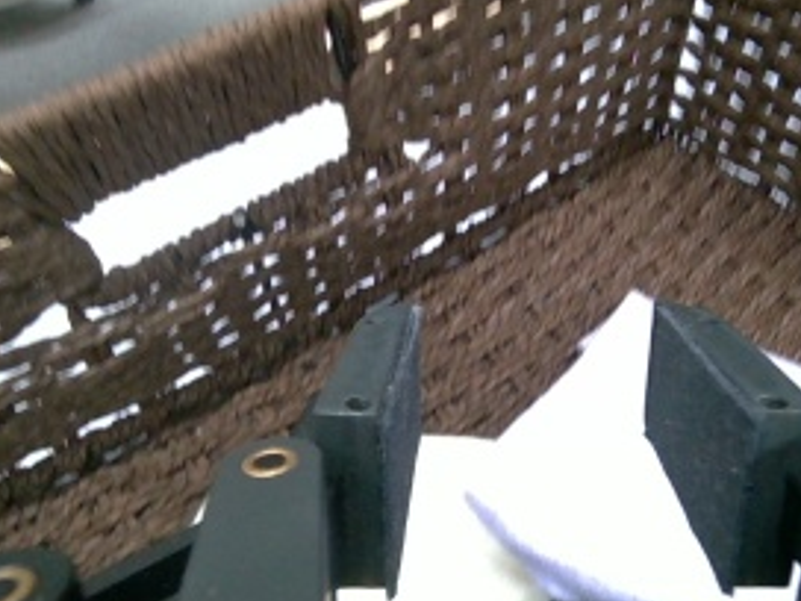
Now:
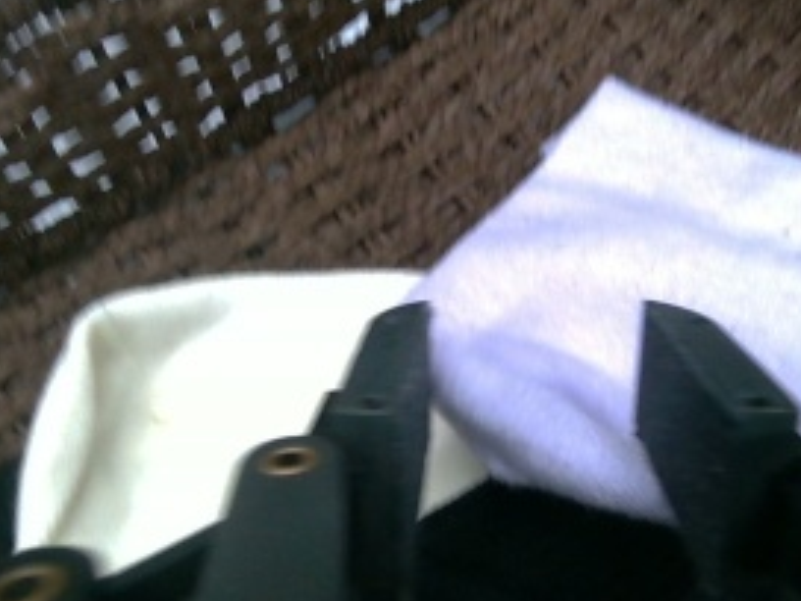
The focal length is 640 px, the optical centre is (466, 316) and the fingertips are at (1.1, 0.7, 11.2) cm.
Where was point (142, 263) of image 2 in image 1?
[257, 419]
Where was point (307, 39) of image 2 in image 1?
[399, 251]
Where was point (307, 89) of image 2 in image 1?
[394, 287]
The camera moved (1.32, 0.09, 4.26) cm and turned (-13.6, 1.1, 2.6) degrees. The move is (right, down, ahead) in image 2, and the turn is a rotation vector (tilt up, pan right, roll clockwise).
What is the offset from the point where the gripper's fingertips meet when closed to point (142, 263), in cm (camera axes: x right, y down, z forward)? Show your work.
Same point in image 1: (257, 419)
Lens distortion: small
Corrected for the turn = (257, 419) rotated by (13.6, -1.1, -2.6) degrees = (247, 276)
Shift in x = 247 - 142 = 105 px
Pixels from centre = 247 - 466 = -219 px
Depth = (focal length × move right - pixels from centre × move ahead) / shift = (640 × 1.32 - (-219) × 4.26) / 105 = (844.8 - (-932.94)) / 105 = 1777.74 / 105 = 16.9 cm
Right of the camera = (x - centre x) × depth / focal length = (142 - 466) × 16.9 / 640 = -8.6 cm
Down from the camera = (y - centre y) × depth / focal length = (263 - 316) × 16.9 / 640 = -1.4 cm
Offset = (right, down, depth) - fingertips = (-8.6, -1.4, 16.9) - (1.1, 0.7, 11.2) = (-9.7, -2.1, 5.7) cm
Is that point where the fingertips would close? no
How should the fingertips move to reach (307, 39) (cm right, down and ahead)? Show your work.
Same point in image 1: (399, 251)
Lens distortion: small
Corrected for the turn = (399, 251) rotated by (13.6, -1.1, -2.6) degrees = (376, 94)
Shift in x = 376 - 307 = 69 px
Pixels from centre = 376 - 466 = -90 px
Depth = (focal length × move right - pixels from centre × move ahead) / shift = (640 × 1.32 - (-90) × 4.26) / 69 = (844.8 - (-383.4)) / 69 = 1228.2 / 69 = 17.8 cm
Right of the camera = (x - centre x) × depth / focal length = (307 - 466) × 17.8 / 640 = -4.4 cm
Down from the camera = (y - centre y) × depth / focal length = (39 - 316) × 17.8 / 640 = -7.7 cm
Offset = (right, down, depth) - fingertips = (-4.4, -7.7, 17.8) - (1.1, 0.7, 11.2) = (-5.5, -8.4, 6.6) cm
Is that point where the fingertips would close? no
